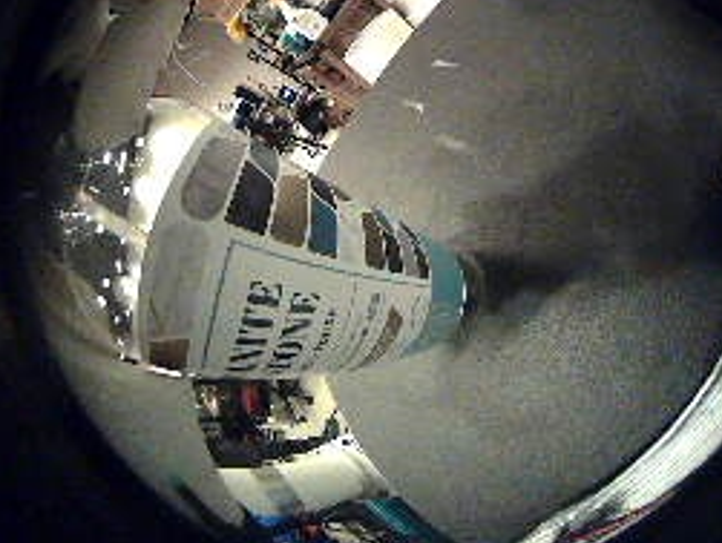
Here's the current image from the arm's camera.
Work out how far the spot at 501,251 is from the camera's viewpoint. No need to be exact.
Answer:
12cm
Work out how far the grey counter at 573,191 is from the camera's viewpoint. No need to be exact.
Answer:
8cm
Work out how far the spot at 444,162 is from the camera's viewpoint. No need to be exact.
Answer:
16cm
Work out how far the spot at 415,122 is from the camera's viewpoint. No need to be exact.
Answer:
19cm
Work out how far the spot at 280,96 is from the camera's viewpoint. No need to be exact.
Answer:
340cm
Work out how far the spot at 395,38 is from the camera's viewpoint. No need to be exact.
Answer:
47cm
